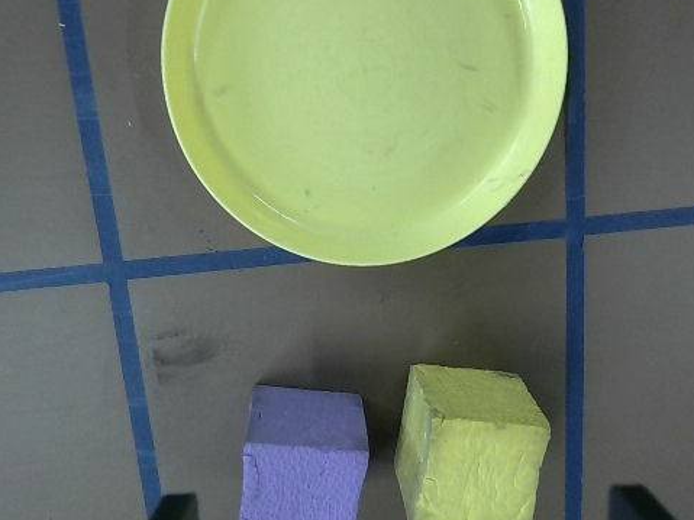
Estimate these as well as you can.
**Estimate depth: pixel (286, 352). No need to be exact.**
It's about 358 mm away.

**Along the viewing direction, how far away is pixel (507, 265)? No need to be exact.**
It's about 352 mm away.

**What's the distance from my viewpoint to pixel (144, 345)? No need to be exact.**
Depth: 353 mm.

**Give me the range from the camera to pixel (661, 333). No need to be exact.**
It's about 367 mm away.

**How far from the camera would you say pixel (215, 493) is? No need to be exact.**
Pixel (215, 493) sits about 377 mm away.

**From this vantage point, how far off is pixel (473, 496)? No need to be exact.**
317 mm or so.

**how far pixel (661, 333) from pixel (144, 345)
No need to be exact.**
It's about 279 mm.

**In this picture, how far from the camera is pixel (283, 165)? No need to be exact.**
Its depth is about 330 mm.

